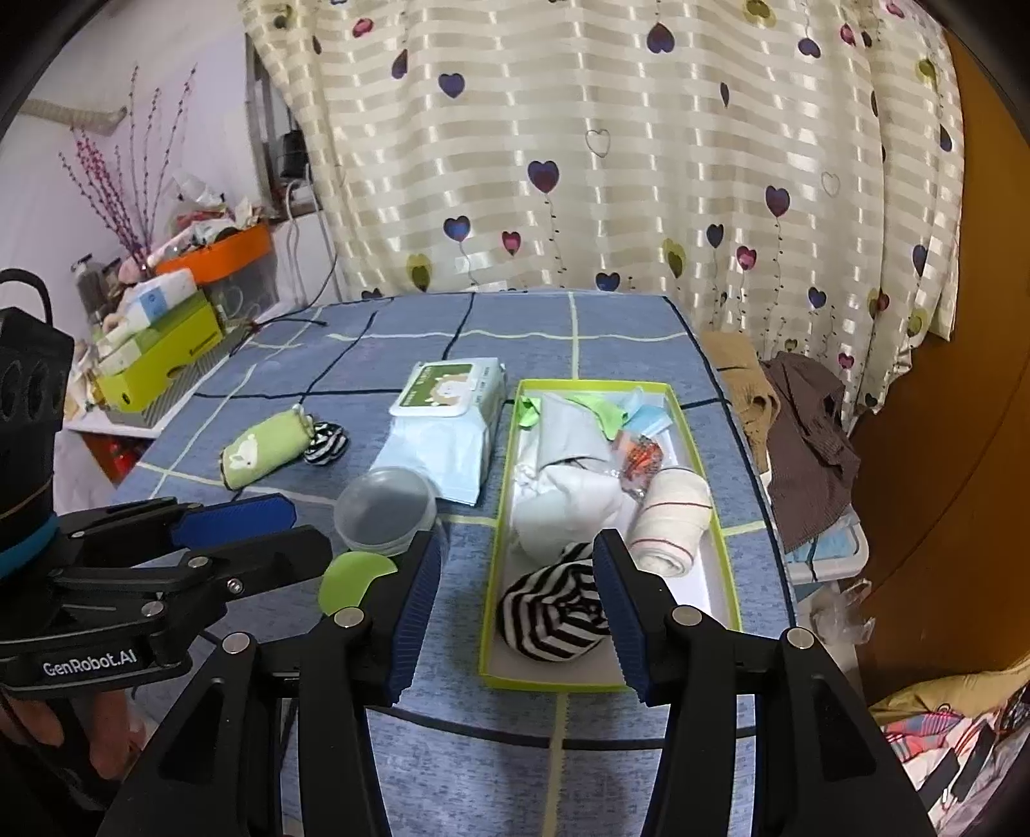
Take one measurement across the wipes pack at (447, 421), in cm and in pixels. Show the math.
Actual span: about 8.4 cm
Endpoints: (391, 405), (491, 435)
Span in the image = sqrt((491 - 391)^2 + (435 - 405)^2) = 104 px
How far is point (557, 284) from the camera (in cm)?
74.0
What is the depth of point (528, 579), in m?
0.234
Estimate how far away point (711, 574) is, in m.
0.238
